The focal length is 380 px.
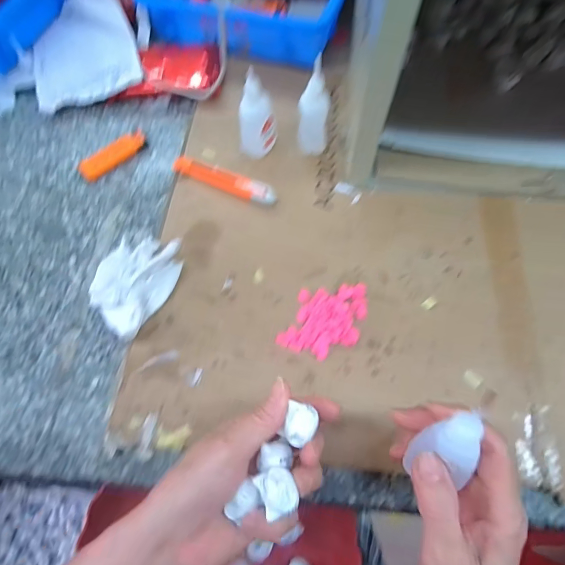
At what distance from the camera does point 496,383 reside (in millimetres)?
317

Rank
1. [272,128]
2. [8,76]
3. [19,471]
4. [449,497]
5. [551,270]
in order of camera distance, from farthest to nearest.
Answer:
[8,76] → [272,128] → [551,270] → [19,471] → [449,497]

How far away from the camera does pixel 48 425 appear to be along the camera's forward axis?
1.069 feet

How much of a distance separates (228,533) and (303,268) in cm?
22.2

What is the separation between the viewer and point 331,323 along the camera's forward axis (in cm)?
34.1

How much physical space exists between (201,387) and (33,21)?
1.682ft

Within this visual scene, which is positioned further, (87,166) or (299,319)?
(87,166)

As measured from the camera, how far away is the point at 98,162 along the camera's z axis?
1.408ft

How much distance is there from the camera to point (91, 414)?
328mm

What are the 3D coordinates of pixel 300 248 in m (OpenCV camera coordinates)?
(0.017, -0.034, 0.378)

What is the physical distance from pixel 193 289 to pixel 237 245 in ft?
0.204

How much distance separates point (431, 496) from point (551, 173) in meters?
0.354

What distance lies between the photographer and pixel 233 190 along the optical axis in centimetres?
39.9

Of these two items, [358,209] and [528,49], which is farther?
[528,49]

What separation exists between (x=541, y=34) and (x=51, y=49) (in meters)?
0.609

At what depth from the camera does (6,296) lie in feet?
1.224

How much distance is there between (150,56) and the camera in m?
0.468

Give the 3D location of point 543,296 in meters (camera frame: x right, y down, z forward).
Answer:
(0.240, 0.013, 0.350)

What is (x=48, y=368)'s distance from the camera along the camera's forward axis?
344 millimetres

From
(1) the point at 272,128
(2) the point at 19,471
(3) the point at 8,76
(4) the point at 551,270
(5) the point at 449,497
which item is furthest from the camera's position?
(3) the point at 8,76

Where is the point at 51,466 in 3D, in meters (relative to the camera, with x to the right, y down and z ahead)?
(-0.189, 0.151, 0.312)

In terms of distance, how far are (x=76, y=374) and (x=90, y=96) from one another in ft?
1.091

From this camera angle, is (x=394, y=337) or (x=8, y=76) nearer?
(x=394, y=337)
